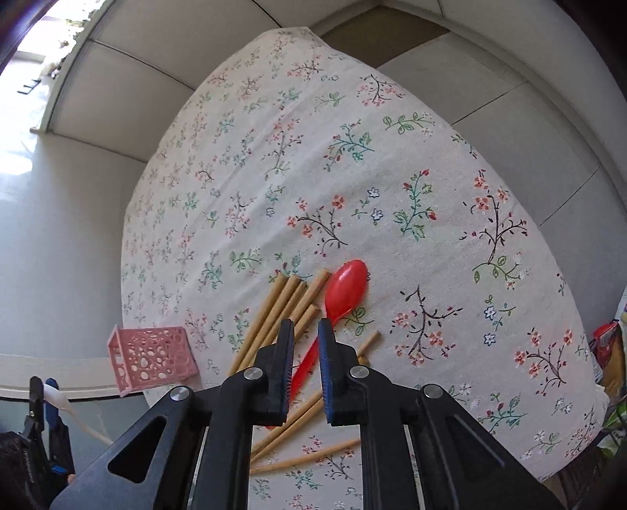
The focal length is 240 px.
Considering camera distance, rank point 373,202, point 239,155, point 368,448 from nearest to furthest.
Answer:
point 368,448
point 373,202
point 239,155

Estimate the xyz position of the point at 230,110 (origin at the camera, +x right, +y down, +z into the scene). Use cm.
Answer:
(-11.6, -23.7, 30.0)

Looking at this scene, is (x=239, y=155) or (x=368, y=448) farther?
(x=239, y=155)

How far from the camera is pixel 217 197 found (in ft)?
0.94

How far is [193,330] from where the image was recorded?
280 millimetres

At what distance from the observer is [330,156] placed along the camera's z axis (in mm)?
199

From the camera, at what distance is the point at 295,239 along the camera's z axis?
212 mm

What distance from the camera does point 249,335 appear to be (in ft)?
0.74

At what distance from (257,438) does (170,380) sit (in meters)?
0.12

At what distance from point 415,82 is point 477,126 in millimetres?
217

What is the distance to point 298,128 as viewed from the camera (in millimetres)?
228

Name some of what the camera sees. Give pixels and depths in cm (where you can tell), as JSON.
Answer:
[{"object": "red plastic spoon", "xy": [345, 290], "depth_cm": 17.5}, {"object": "floral cloth", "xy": [353, 157], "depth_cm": 18.8}, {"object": "pink holder", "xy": [151, 359], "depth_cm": 22.5}, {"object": "white spoon", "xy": [59, 400]}]

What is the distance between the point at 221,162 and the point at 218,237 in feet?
0.36

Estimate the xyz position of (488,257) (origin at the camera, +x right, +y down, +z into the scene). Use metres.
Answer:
(0.124, -0.005, 0.130)

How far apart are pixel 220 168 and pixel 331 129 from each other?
0.543 ft

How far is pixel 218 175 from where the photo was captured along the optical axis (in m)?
0.29

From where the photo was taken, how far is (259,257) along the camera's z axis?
232mm

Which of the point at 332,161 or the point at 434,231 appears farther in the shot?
the point at 332,161
